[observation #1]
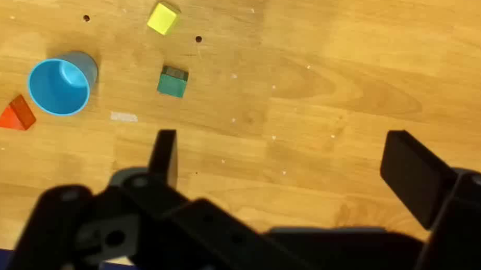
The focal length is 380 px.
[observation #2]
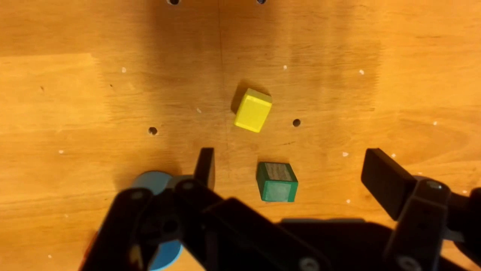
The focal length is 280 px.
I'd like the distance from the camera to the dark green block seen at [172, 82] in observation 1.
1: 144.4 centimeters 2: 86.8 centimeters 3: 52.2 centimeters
3
